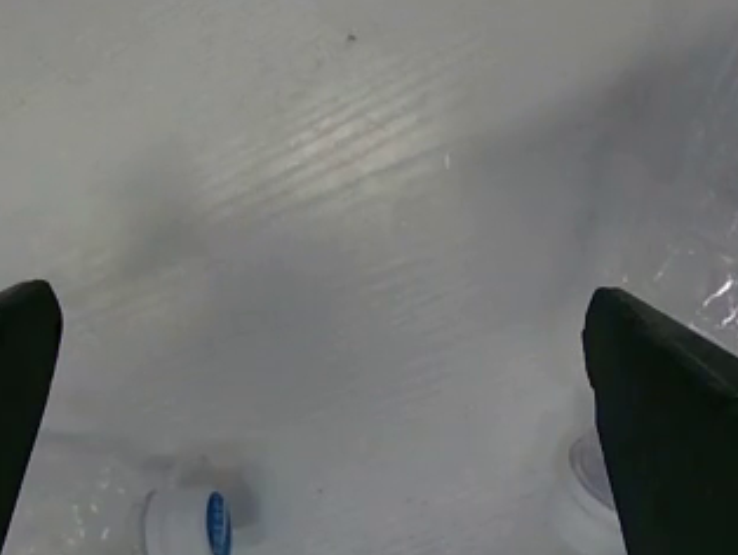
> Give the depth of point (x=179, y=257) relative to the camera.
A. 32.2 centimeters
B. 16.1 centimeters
A
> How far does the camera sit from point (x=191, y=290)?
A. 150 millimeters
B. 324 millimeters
B
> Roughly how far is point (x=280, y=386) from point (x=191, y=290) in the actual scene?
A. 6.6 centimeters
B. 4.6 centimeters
B
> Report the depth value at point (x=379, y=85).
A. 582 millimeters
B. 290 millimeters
B
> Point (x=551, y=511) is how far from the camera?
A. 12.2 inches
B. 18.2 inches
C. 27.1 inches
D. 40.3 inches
A
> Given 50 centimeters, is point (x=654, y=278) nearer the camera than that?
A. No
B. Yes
B
